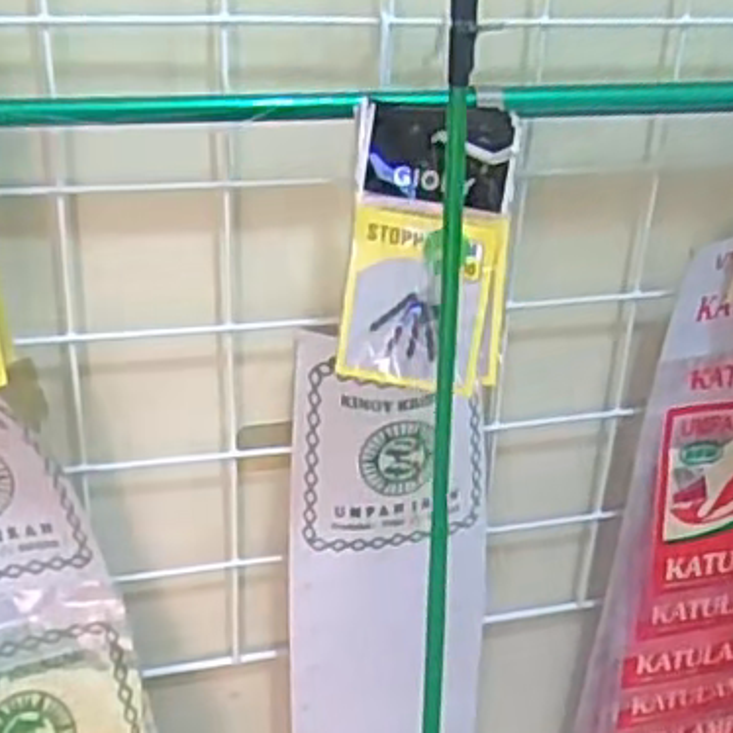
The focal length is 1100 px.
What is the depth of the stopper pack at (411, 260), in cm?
38.9
